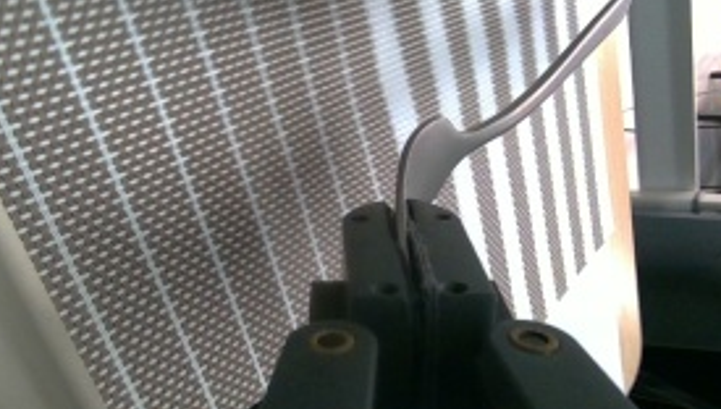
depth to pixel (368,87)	14 cm.
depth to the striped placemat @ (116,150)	10 cm.
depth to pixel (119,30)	9 cm.
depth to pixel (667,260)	215 cm.
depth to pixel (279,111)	12 cm.
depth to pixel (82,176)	9 cm.
